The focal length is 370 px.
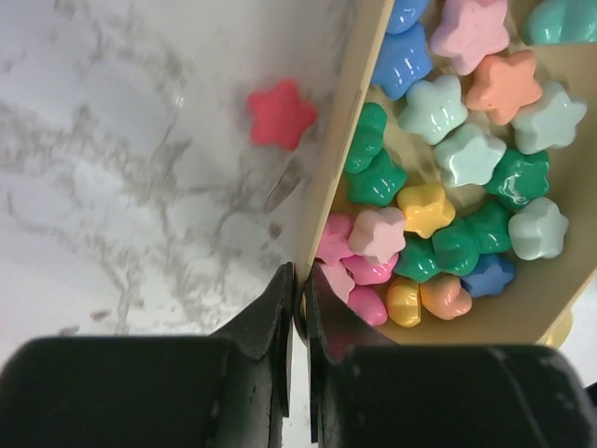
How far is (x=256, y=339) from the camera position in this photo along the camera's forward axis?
7.5cm

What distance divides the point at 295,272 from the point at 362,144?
0.170ft

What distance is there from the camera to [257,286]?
176 mm

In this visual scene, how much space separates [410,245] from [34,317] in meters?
0.172

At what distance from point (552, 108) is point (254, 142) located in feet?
0.362

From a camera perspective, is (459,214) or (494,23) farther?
(459,214)

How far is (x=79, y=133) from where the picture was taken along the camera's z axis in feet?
0.413

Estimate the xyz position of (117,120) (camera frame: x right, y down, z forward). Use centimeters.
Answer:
(-6.5, -3.6, 12.6)

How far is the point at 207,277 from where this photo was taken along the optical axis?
0.553ft

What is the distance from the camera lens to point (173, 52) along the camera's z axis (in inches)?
4.64

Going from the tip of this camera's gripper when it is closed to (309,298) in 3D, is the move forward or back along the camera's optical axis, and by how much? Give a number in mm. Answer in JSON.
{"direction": "back", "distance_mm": 35}

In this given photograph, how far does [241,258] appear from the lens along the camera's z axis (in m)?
0.166

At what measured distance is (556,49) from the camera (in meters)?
0.134

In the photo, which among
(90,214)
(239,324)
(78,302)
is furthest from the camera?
(78,302)

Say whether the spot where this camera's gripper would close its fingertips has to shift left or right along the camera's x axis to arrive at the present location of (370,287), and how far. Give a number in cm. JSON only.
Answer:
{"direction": "right", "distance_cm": 3.2}

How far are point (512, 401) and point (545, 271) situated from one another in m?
0.156

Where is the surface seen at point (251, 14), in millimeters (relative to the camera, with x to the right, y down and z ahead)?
(-17, -67, 116)

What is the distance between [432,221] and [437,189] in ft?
0.043

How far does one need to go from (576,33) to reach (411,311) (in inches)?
4.66

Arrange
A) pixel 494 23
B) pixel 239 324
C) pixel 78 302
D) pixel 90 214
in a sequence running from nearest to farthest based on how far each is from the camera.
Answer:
pixel 239 324
pixel 494 23
pixel 90 214
pixel 78 302

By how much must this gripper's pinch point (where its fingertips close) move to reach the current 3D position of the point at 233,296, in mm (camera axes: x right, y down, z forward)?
(-32, 16, 28)

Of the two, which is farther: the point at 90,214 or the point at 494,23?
the point at 90,214

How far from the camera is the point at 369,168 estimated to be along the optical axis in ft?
0.447

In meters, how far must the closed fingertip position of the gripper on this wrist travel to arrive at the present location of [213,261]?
0.042

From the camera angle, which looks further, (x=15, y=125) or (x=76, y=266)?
(x=76, y=266)

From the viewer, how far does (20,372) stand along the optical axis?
0.104 ft

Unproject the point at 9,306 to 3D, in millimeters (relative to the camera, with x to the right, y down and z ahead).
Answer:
(-129, 36, 159)
